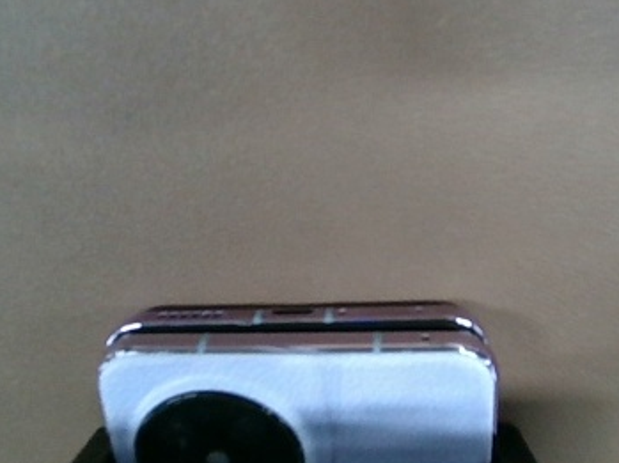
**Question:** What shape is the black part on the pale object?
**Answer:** Round

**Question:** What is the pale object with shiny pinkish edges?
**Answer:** It is a phone, apparently a folding one.

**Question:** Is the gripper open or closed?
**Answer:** Open, around an object

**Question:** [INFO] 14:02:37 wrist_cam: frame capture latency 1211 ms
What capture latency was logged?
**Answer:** The logged capture latency was 1211 ms.

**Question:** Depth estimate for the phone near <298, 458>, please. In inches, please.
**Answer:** Somewhere near 5.2 in.

